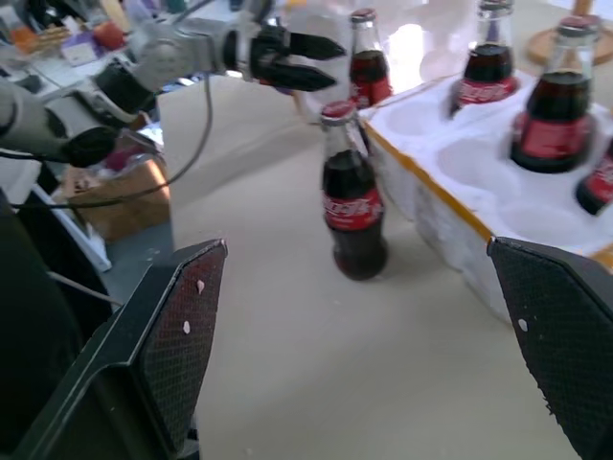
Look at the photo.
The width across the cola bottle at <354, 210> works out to 4.4 cm.
